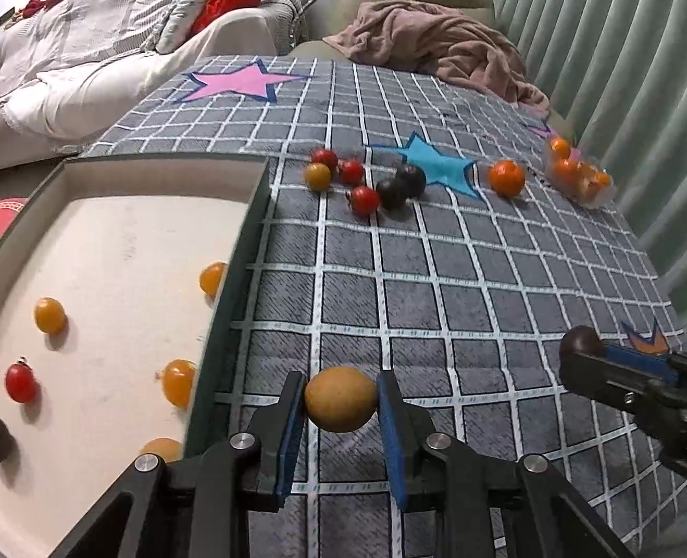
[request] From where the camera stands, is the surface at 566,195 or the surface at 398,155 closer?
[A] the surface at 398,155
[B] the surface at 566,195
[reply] [A]
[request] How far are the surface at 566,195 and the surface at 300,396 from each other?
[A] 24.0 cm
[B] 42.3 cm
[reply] [B]
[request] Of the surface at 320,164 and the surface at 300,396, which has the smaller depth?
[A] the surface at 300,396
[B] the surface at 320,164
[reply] [A]
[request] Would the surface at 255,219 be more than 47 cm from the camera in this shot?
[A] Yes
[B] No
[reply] [B]
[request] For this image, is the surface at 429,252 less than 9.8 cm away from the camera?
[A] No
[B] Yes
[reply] [A]
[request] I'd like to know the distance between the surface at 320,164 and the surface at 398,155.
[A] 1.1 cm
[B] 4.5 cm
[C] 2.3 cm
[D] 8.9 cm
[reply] [D]
